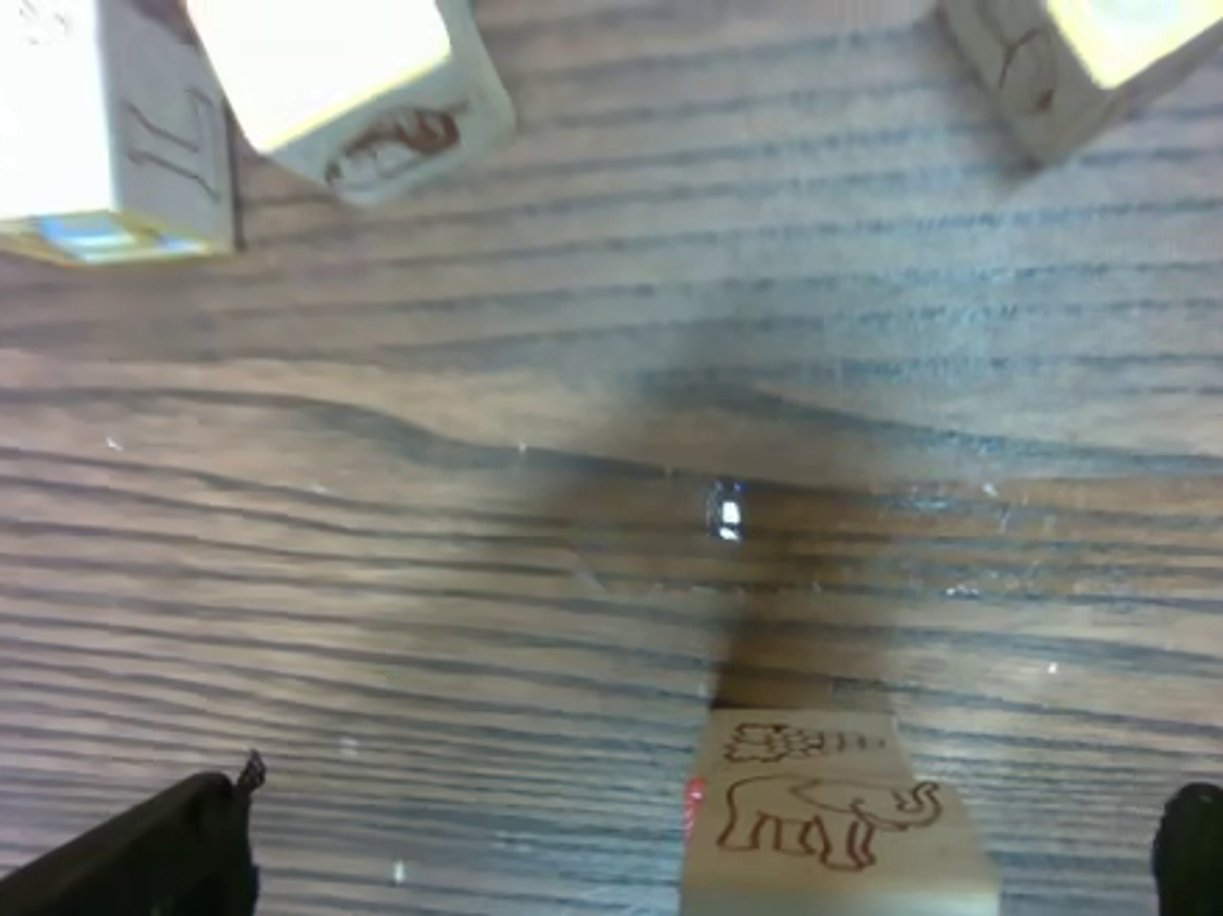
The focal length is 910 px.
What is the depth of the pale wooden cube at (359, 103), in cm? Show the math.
True span ≈ 3.7 cm
Endpoints: (233, 103), (509, 103)
Apparent span = 509 - 233 = 276 px
Depth = focal length × true span / apparent span = 910 × 3.7 / 276 = 12.2 cm
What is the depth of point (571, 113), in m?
0.144
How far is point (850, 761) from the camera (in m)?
0.118
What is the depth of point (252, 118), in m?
0.117
